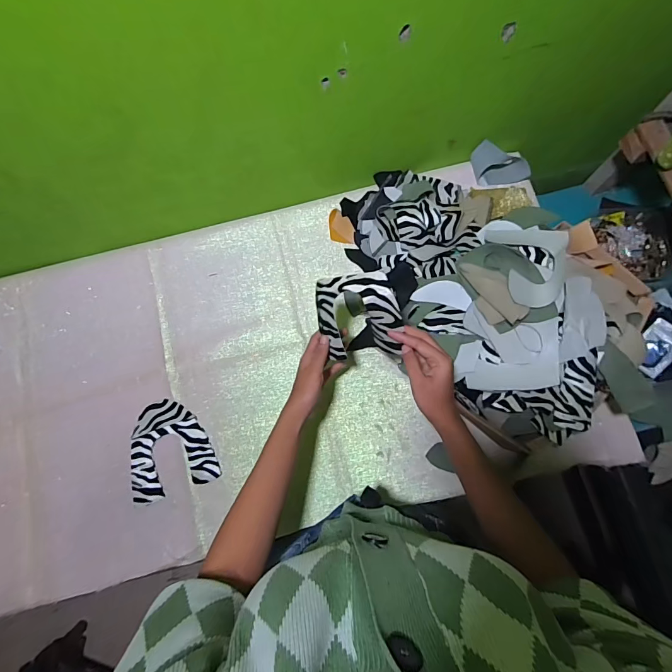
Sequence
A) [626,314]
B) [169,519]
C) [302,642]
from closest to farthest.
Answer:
1. [302,642]
2. [626,314]
3. [169,519]

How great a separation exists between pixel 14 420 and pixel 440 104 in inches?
37.53

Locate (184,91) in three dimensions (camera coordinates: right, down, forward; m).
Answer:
(-0.199, -0.321, 0.496)

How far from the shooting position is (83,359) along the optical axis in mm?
739

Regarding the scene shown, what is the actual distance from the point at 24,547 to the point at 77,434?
19.8cm

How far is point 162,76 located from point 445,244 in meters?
0.505

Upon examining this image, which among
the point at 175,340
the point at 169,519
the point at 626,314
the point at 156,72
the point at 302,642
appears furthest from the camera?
the point at 175,340

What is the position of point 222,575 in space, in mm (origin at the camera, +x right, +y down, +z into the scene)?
(-119, 253, 398)

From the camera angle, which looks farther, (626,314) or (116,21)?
(626,314)

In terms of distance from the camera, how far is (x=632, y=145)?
27.50 inches

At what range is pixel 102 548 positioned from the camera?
2.134 ft

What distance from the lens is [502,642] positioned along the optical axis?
0.222 meters

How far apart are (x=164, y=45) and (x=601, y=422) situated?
2.798ft

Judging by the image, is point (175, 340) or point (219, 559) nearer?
point (219, 559)

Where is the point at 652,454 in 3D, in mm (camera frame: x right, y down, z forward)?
(625, 234, 746)

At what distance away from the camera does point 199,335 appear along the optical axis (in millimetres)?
725

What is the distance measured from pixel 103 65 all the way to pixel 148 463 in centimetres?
59.4

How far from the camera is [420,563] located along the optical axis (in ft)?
0.959

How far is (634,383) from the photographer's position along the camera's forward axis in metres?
0.555

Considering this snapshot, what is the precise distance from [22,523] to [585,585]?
85.9 centimetres

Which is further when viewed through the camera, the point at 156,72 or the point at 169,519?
the point at 169,519

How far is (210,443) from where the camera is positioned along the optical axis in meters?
0.676

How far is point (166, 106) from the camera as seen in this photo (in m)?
0.509
